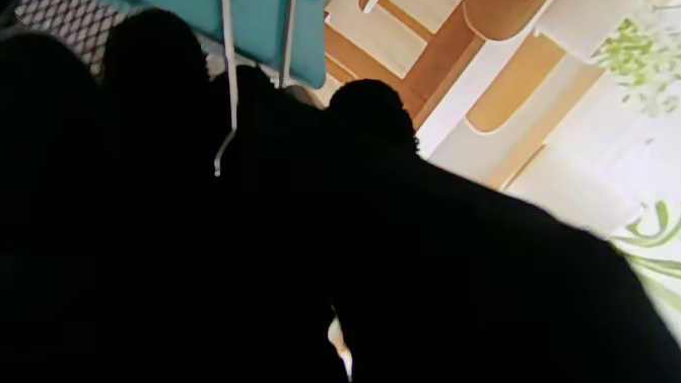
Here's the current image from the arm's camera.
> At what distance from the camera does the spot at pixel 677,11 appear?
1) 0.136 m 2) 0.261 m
2
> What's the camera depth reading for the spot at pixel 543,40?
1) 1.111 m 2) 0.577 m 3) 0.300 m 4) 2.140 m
3
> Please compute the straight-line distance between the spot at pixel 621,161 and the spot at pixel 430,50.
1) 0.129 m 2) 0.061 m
1
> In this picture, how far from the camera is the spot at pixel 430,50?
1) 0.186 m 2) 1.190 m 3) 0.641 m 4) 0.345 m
4
